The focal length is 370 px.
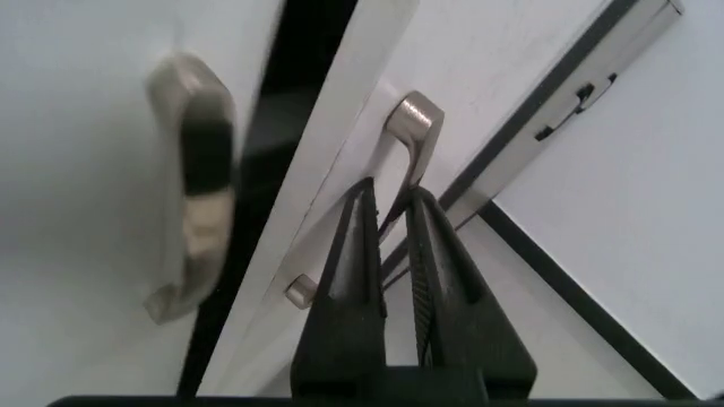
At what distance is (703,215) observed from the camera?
72.6 cm

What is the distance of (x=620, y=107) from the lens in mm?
757

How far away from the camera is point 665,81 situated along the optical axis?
71.1cm

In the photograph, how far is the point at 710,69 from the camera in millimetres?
641

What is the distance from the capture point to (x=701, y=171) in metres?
0.703
